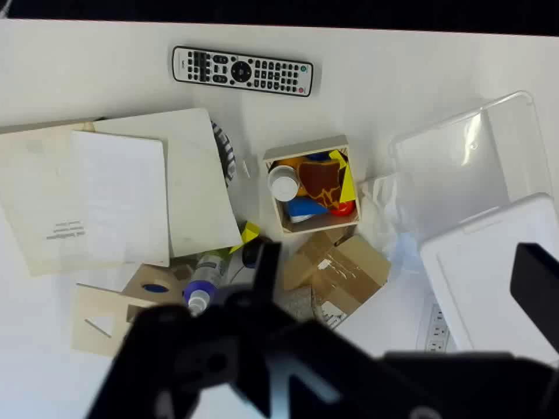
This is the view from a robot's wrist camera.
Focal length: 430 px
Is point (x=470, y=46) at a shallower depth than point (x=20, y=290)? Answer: Yes.
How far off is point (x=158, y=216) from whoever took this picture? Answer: Depth: 70.8 cm.
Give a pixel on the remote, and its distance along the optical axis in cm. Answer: (x=242, y=72), 63.9 cm
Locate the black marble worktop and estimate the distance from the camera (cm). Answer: I'd need a view that shows the black marble worktop, and this one doesn't.
